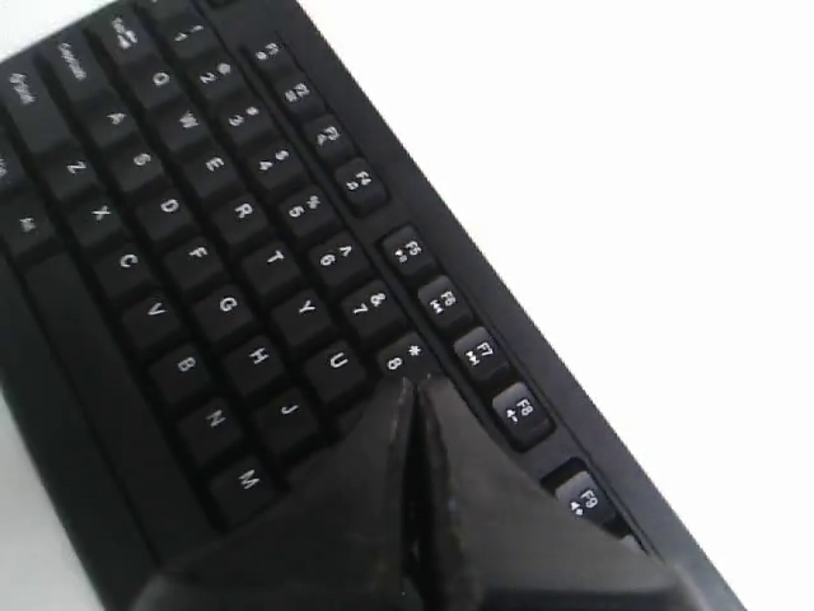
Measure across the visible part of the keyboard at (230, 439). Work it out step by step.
Physical size ~ 14.4 cm
Endpoints: (79, 552), (481, 254)
Size in pixels = sqrt((481 - 79)**2 + (552 - 254)**2) = 500 px
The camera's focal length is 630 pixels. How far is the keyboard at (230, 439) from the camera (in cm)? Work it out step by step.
Distance from the camera = focal length * physical size / size in pixels = 630 * 14.4 / 500 = 18.1 cm
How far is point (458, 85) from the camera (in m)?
0.237
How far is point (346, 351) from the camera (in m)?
0.186
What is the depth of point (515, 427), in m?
0.177
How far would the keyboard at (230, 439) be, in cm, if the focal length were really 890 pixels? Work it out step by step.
Distance from the camera = focal length * physical size / size in pixels = 890 * 14.4 / 500 = 25.6 cm
